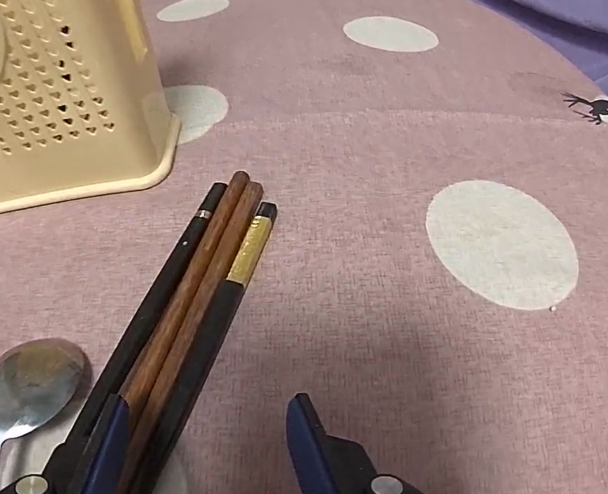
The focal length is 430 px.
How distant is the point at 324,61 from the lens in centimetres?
27.0

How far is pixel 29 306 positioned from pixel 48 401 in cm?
5.7

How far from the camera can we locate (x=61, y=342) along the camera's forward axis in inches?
5.65

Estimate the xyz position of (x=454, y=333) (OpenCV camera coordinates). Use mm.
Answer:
(55, 29, 145)

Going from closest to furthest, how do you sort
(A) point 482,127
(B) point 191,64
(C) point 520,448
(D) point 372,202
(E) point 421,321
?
(C) point 520,448 → (E) point 421,321 → (D) point 372,202 → (A) point 482,127 → (B) point 191,64

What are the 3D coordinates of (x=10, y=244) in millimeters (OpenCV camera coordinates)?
(-146, -5, 182)

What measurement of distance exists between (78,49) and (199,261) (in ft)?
0.32

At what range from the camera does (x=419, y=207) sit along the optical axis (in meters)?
0.18

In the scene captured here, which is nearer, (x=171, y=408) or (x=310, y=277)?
(x=171, y=408)

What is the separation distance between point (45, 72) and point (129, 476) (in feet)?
0.52

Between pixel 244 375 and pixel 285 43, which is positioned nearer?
pixel 244 375

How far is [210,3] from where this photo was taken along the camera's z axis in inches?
14.61

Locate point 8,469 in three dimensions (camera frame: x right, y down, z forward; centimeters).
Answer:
(-10.2, 7.9, 11.1)

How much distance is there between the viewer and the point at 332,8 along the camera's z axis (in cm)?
33.8

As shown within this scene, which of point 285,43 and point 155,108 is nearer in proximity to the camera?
point 155,108

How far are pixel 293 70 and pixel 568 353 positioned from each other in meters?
0.22

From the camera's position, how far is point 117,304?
6.18 inches

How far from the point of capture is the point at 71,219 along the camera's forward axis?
18.9cm

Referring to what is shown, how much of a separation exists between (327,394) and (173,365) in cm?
5.1

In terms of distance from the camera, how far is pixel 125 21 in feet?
0.51

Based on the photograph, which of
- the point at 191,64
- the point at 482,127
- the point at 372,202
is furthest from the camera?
the point at 191,64

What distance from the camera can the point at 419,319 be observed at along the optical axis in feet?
0.49

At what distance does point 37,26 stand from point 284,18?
24.1cm
